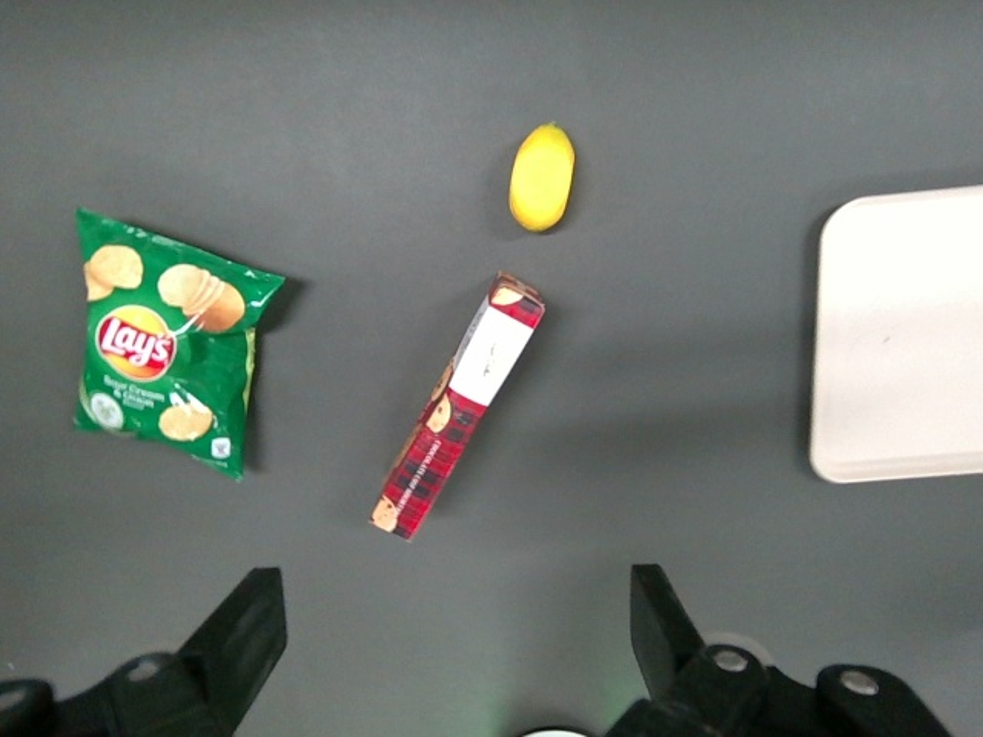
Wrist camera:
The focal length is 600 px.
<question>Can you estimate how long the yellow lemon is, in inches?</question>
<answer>3.4</answer>
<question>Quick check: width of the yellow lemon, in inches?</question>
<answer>1.8</answer>
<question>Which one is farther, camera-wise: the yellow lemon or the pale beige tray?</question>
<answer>pale beige tray</answer>
